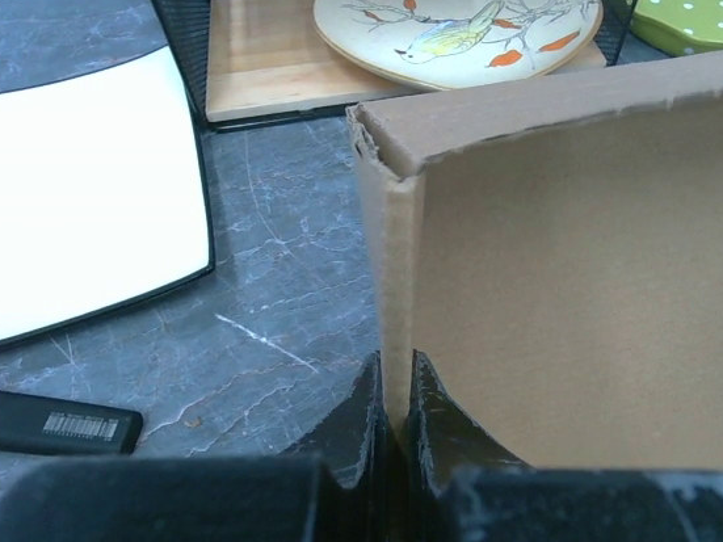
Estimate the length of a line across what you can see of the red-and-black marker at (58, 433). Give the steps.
Physical span ≈ 2.5 cm
Endpoints: (56, 454), (62, 399)
Span in the image = √((62 − 56)² + (454 − 399)²) = 55 px
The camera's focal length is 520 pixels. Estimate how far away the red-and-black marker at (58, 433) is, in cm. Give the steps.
Depth = focal length × physical span ÷ span in the image = 520 × 2.5 ÷ 55 = 23.6 cm
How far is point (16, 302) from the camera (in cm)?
26.4
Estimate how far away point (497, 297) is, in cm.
17.4
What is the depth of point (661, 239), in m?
0.179
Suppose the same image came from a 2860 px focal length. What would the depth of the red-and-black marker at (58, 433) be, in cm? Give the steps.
Depth = focal length × physical span ÷ span in the image = 2860 × 2.5 ÷ 55 = 130.0 cm
